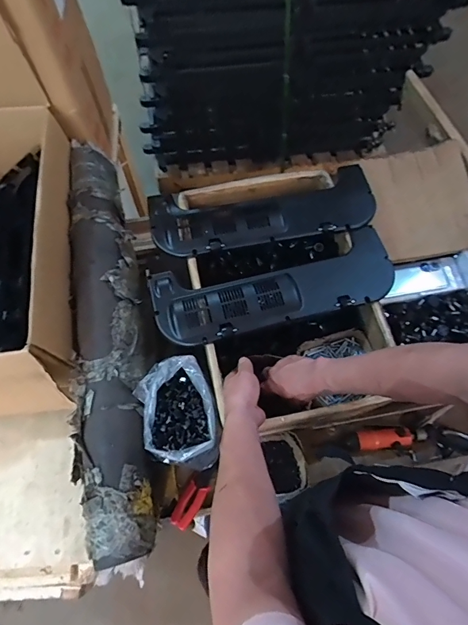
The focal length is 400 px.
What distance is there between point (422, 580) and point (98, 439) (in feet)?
1.73

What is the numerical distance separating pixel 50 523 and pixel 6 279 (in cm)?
50.5

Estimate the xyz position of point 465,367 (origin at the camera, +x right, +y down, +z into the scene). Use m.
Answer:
(0.293, 0.069, 0.501)

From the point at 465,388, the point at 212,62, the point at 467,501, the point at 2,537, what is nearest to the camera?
the point at 467,501

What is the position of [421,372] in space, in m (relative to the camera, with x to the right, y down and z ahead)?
(0.255, 0.081, 0.539)

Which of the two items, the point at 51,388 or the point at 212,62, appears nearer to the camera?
the point at 51,388

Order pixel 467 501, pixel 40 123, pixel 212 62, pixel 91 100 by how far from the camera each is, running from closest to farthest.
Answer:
1. pixel 467 501
2. pixel 40 123
3. pixel 91 100
4. pixel 212 62

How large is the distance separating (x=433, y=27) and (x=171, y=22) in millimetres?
1070

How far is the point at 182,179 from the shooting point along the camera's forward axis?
1.91m

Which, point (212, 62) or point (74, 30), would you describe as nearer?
point (74, 30)

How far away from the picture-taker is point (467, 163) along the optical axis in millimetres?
919

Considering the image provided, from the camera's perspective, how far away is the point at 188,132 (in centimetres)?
186.0

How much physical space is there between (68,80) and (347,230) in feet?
2.21

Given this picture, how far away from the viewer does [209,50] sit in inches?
59.87

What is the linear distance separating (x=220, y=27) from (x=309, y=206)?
0.99 metres

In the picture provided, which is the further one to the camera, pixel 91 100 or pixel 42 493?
pixel 91 100

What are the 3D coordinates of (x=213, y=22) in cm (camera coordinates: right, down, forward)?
(-7.4, -102.6, 140.4)

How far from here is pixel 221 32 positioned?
1439 mm

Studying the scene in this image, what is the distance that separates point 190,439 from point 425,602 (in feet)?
1.58

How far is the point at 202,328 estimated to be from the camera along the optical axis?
2.431ft

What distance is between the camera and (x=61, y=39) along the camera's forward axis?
0.81 m

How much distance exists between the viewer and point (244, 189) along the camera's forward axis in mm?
898

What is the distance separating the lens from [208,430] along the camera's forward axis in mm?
697
